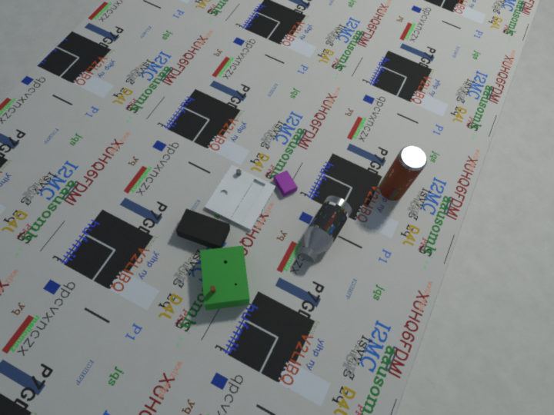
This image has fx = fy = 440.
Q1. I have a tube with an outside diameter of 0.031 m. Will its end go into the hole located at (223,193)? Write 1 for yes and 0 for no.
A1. 0

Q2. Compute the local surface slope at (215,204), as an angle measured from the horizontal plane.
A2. about 0°

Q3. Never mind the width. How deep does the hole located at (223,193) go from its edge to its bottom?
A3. about 0.005 m

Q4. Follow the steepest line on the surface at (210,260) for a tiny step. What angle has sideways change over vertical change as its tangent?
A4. about 90°

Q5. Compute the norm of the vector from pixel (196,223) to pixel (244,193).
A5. about 0.119 m

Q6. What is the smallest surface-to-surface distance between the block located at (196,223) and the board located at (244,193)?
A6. about 0.016 m

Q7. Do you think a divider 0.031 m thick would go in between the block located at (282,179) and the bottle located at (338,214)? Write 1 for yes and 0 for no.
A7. 1

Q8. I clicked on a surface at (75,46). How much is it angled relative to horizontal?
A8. about 0°

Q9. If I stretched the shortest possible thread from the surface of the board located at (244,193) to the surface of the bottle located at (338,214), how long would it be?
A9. about 0.098 m

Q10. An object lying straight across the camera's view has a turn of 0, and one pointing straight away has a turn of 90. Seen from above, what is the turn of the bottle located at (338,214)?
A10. about 59°

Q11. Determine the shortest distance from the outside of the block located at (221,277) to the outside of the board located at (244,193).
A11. about 0.048 m

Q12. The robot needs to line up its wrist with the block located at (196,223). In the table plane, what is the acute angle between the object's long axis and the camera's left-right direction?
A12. about 19°

